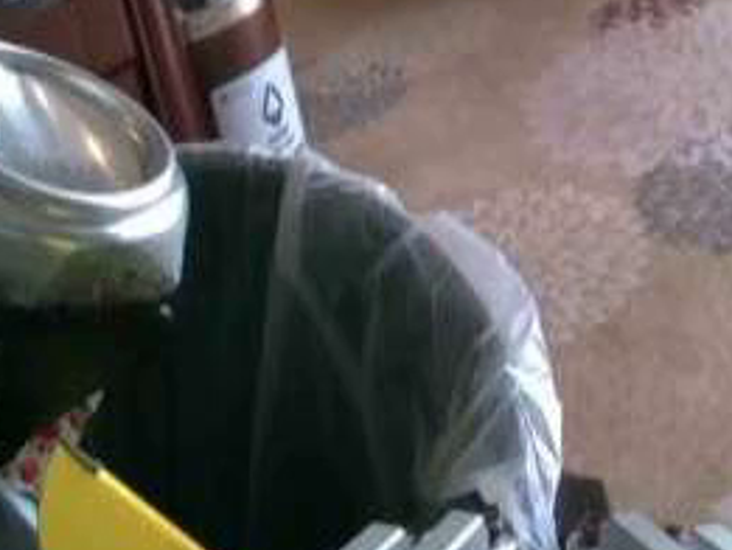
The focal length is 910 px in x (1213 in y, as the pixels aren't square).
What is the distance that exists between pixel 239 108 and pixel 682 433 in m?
0.632

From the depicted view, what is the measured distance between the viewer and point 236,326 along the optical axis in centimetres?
25.6

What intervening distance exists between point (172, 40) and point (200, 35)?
18.7cm

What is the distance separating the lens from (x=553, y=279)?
0.979 meters

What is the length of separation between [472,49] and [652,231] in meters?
0.758

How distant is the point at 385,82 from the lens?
1.672 meters

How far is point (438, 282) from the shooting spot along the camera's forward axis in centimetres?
22.5

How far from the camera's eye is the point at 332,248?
23.8 centimetres

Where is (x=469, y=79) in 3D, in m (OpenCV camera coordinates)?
(0.182, -0.254, 1.564)

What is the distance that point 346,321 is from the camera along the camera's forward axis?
0.780 ft

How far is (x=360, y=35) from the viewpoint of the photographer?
197.4cm

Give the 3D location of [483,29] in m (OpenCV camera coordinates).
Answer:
(0.232, -0.360, 1.757)

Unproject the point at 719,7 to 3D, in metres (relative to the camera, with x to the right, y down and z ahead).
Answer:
(0.604, -0.343, 1.482)

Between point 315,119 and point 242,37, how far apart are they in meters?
0.474

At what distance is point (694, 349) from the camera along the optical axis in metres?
0.810

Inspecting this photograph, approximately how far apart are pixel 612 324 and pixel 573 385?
84mm

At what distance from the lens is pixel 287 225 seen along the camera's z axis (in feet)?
0.797
